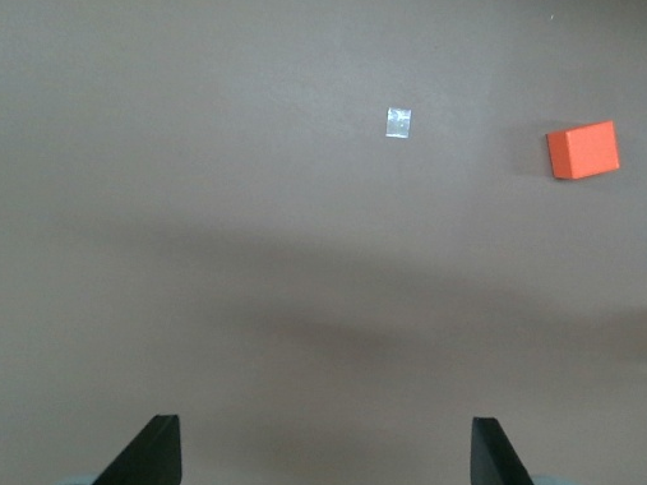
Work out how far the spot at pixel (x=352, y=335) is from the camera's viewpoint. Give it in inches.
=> Approximately 22.4 inches.
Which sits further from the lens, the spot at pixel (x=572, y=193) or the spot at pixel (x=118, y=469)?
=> The spot at pixel (x=572, y=193) is more distant.
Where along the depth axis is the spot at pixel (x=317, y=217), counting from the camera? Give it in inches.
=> Depth: 21.6 inches.
